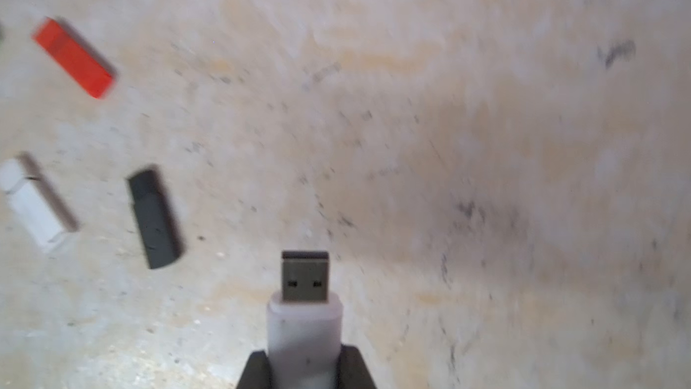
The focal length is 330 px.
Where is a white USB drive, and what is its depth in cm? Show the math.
Location: (305, 311)
Edges: (268, 340), (340, 340)
Span in the image = 340 - 268 = 72 px
Actual span ~ 1.9 cm
Depth = focal length * actual span / span in the image = 330 * 1.9 / 72 = 8.7 cm
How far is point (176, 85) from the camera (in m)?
0.207
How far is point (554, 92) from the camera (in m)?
0.194
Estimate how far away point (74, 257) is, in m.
0.202
